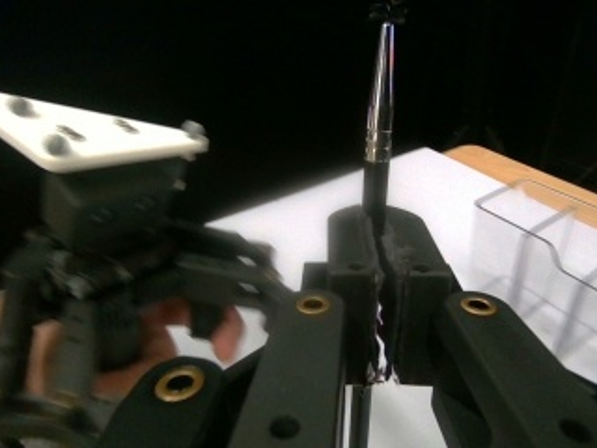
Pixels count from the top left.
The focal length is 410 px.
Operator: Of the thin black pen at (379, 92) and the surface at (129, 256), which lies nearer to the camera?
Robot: When the thin black pen at (379, 92) and the surface at (129, 256) are compared by distance to the camera, the closer is the thin black pen at (379, 92).
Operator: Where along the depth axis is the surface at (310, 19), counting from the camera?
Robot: The estimated depth of the surface at (310, 19) from the camera is 60.6 cm.
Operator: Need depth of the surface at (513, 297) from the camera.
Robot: The surface at (513, 297) sits 28.5 cm from the camera.
